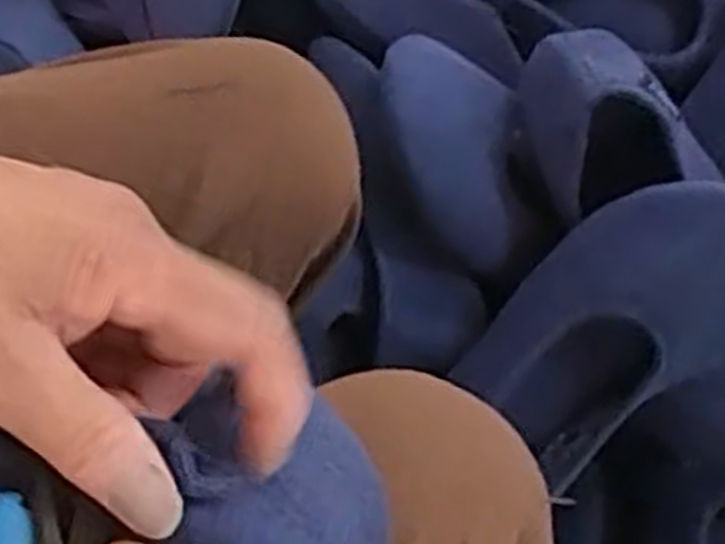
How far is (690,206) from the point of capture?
53.5 centimetres

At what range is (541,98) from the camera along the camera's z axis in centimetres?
56.6

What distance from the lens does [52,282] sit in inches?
10.00

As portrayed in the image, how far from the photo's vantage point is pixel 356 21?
645 mm

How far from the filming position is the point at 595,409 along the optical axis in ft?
1.910

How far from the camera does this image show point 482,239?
612mm

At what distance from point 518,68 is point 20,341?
1.492ft

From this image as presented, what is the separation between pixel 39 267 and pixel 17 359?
0.023 metres

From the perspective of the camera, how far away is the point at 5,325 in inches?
9.81

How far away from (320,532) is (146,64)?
0.720ft

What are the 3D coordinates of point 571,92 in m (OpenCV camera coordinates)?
(0.106, -0.093, 0.548)

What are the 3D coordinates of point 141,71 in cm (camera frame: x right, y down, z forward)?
(-9.3, -8.3, 42.4)

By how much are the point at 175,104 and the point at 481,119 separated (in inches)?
9.33

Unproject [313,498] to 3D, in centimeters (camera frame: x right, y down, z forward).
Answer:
(-1.5, 6.4, 30.2)

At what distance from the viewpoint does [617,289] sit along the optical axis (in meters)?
0.540

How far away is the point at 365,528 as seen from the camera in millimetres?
305

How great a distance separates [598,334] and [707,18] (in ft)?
0.849
